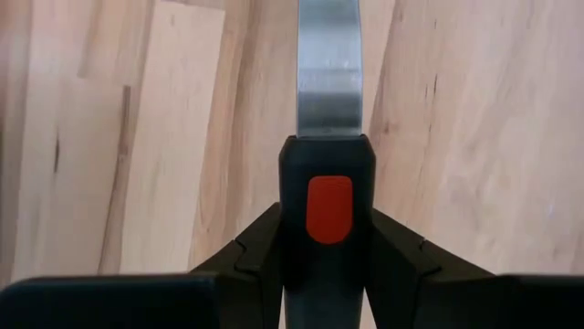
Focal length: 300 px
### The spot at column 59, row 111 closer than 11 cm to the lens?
nope

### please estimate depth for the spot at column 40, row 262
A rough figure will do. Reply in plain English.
Roughly 19 cm from the viewpoint.

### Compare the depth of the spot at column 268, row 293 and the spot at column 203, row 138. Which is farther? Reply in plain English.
The more distant is the spot at column 203, row 138.

